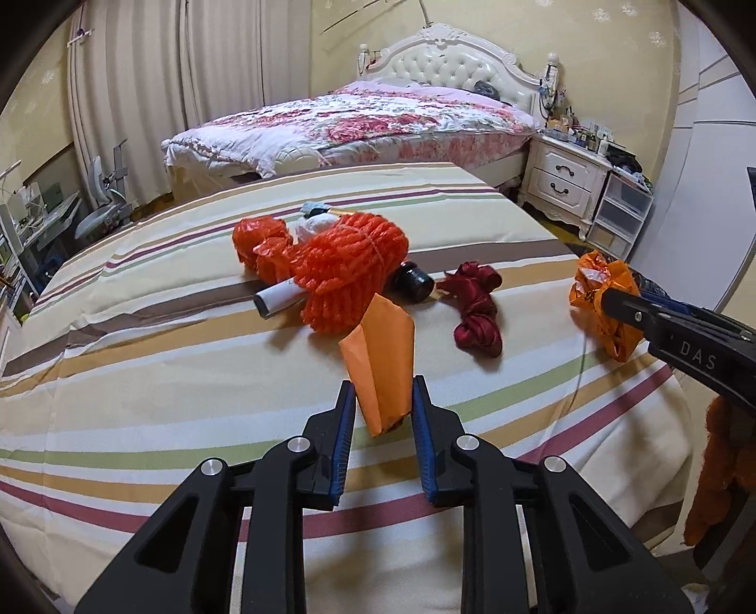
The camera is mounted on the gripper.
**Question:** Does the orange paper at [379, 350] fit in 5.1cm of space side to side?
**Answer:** Yes

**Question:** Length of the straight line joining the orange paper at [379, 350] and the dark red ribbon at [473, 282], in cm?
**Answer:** 9.0cm or so.

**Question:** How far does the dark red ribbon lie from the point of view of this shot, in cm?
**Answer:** Approximately 17.8cm.

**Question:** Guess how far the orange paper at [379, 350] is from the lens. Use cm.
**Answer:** The orange paper at [379, 350] sits about 12.2cm away.

